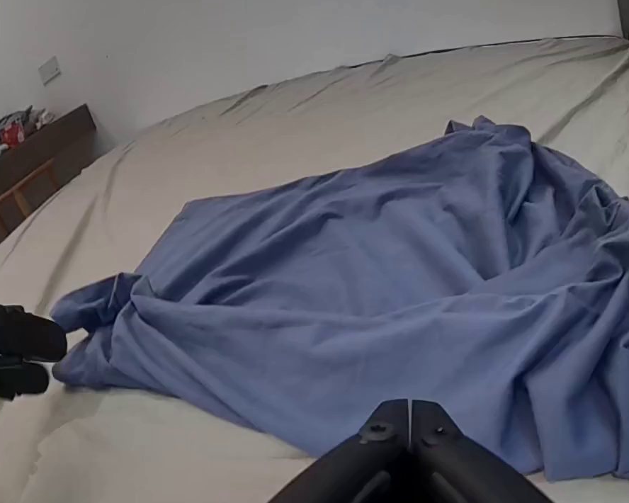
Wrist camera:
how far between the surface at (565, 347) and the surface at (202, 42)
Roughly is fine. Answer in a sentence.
A straight line from the surface at (565, 347) to the surface at (202, 42) would be 1604 mm long.

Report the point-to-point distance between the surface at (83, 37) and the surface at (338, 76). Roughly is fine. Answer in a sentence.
distance from the surface at (83, 37) to the surface at (338, 76) is roughly 1278 mm

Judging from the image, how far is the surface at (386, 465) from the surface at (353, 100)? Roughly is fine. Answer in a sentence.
The segment joining the surface at (386, 465) and the surface at (353, 100) has a length of 904 mm.

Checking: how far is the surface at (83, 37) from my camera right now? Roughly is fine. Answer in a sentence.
The range from the camera to the surface at (83, 37) is 1517 mm.

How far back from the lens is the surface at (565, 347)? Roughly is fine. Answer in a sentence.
The camera sees the surface at (565, 347) at a depth of 183 mm.

